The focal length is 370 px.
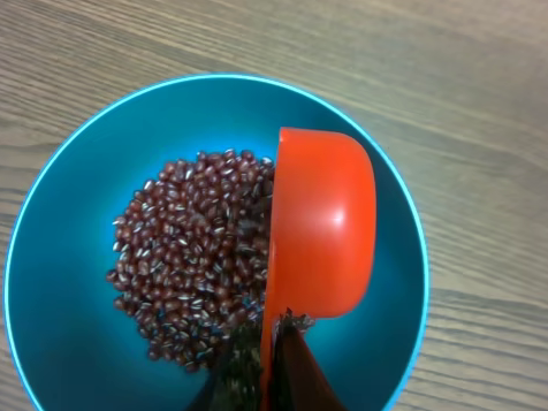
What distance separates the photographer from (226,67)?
0.27 metres

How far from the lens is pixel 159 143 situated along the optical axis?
18.8 centimetres

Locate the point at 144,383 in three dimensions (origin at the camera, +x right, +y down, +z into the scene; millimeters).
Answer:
(-63, 86, 180)

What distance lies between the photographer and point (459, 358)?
0.821 feet

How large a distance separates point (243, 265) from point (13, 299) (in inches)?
3.89

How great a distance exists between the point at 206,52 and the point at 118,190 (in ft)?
0.43

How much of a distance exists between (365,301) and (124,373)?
0.12 m

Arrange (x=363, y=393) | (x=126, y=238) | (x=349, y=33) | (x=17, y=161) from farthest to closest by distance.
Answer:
(x=349, y=33), (x=17, y=161), (x=126, y=238), (x=363, y=393)

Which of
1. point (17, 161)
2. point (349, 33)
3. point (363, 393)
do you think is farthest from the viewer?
point (349, 33)

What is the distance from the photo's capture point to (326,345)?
0.653 feet

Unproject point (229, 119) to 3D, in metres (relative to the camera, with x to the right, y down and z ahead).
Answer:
(-0.022, -0.043, 0.186)

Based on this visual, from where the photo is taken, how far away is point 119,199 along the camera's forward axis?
19.5 cm

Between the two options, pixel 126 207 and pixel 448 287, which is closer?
pixel 126 207

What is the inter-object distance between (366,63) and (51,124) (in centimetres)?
22.7

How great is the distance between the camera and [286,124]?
17.8 cm

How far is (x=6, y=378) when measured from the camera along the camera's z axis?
0.760 ft

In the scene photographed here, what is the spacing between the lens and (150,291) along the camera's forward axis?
0.19 m

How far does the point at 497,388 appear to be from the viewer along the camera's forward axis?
249 millimetres

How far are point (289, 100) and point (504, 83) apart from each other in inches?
8.22

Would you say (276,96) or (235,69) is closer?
(276,96)

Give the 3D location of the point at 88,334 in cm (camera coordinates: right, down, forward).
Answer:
(-8.7, 6.0, 17.4)

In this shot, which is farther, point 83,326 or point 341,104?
point 341,104

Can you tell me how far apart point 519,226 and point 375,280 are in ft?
0.50
